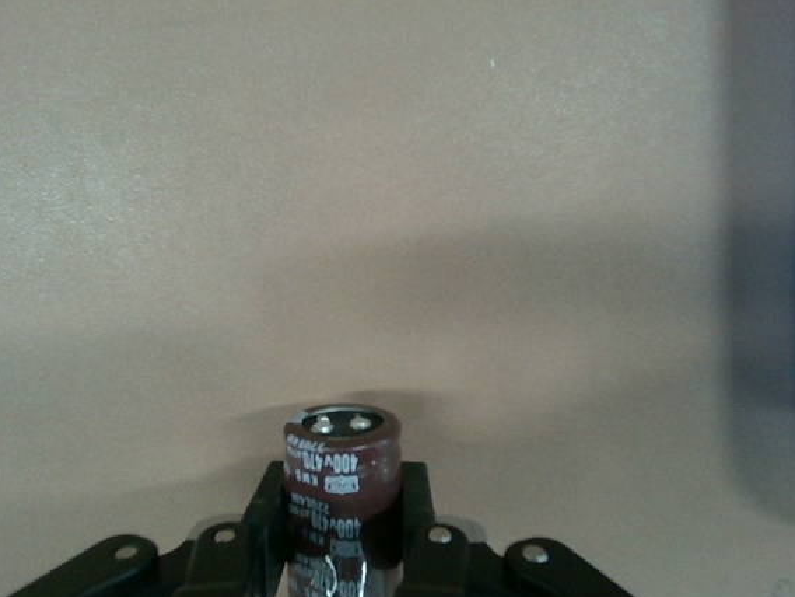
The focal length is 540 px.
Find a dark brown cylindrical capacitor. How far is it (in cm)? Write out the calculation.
Position in the image: (342, 447)
Edge pixels: (290, 521), (399, 521)
Size in pixels = 399 - 290 = 109 px
Physical size ≈ 2.7 cm
Depth = focal length · physical size / size in pixels = 540 · 2.7 / 109 = 13.4 cm
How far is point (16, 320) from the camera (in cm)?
16.2
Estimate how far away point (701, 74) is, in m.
0.164
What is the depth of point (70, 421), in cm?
16.7
